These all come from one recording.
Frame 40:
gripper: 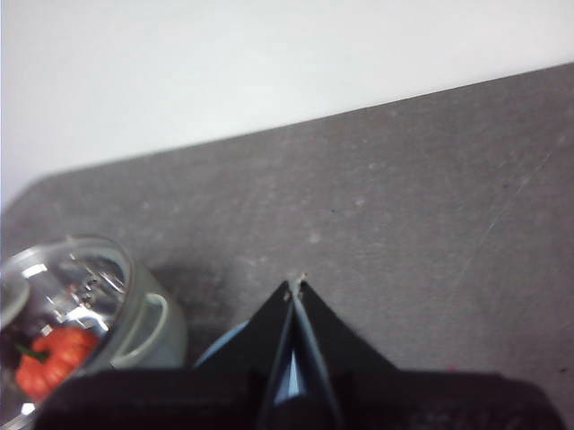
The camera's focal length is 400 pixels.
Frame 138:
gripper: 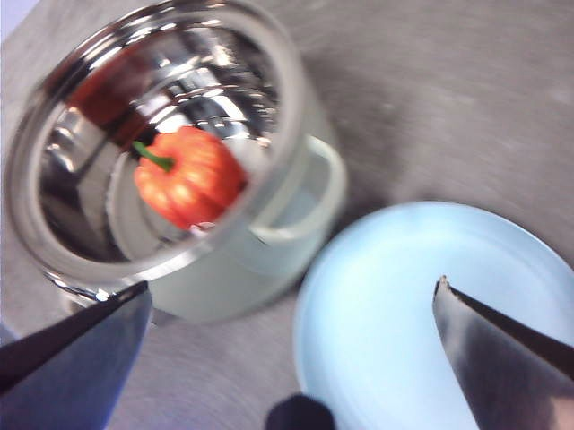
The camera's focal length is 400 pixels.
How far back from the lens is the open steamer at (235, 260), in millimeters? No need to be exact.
Around 252 millimetres

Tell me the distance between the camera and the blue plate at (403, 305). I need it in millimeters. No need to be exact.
Around 310 millimetres

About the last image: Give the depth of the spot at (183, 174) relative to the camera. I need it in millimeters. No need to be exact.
Around 294 millimetres

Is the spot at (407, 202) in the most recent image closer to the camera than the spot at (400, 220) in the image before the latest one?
Yep

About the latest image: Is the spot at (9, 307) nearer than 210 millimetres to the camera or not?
Nope

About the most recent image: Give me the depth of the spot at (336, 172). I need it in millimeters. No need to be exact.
Around 238 millimetres

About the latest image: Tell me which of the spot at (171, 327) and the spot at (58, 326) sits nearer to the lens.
The spot at (58, 326)

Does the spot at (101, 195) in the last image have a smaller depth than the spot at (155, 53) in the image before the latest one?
Yep

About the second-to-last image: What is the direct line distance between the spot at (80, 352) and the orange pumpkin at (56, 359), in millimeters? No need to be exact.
Around 22 millimetres

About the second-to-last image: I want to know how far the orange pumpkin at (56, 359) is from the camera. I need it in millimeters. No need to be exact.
Around 381 millimetres

